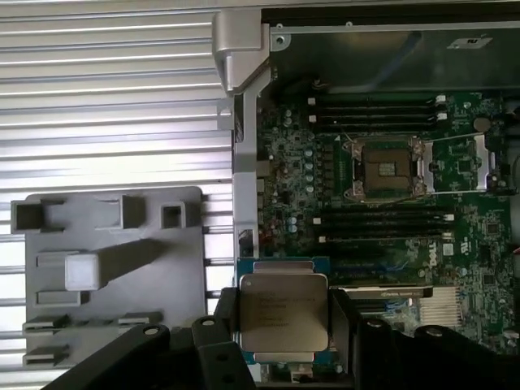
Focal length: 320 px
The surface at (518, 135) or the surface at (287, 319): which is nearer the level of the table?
the surface at (518, 135)
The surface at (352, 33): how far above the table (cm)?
16.5 centimeters
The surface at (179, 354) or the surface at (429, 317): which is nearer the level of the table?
the surface at (429, 317)
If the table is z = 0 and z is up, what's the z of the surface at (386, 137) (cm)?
1.8 centimeters
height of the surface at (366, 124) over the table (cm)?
1.7 centimeters
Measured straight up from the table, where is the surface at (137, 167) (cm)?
0.0 centimeters
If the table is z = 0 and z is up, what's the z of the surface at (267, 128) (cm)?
1.5 centimeters
